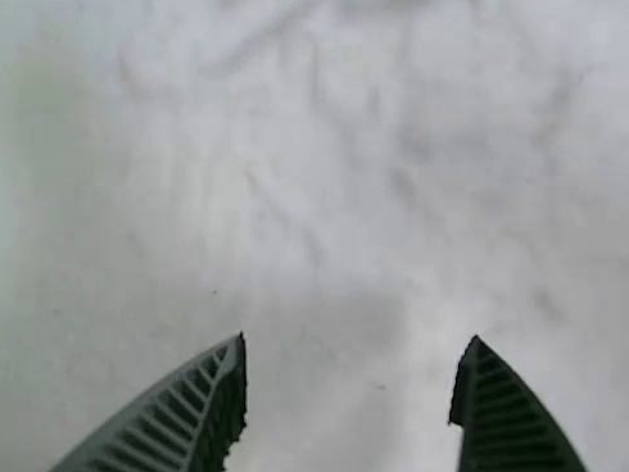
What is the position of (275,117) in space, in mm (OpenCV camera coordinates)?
(-10, -32, 154)

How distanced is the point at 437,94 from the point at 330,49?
30 mm

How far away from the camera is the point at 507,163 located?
144mm

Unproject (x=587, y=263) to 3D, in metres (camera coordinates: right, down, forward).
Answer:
(0.063, 0.006, 0.139)

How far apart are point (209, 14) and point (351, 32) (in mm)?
40

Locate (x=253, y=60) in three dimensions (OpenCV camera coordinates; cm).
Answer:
(-1.6, -4.7, 15.7)

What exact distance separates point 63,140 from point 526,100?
0.410 feet

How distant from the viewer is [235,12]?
159mm

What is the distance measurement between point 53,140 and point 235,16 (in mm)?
63

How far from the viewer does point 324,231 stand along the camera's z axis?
0.149 metres

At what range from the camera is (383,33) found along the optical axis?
0.152 m

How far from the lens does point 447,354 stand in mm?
142

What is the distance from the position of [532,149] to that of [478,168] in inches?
0.51

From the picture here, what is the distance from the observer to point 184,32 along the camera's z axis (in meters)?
0.161

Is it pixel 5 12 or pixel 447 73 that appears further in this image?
pixel 5 12

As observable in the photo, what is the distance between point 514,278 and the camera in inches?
5.55

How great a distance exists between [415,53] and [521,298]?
0.066m

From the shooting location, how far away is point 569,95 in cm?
14.3

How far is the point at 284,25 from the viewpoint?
0.156 metres

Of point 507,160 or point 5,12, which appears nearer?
point 507,160
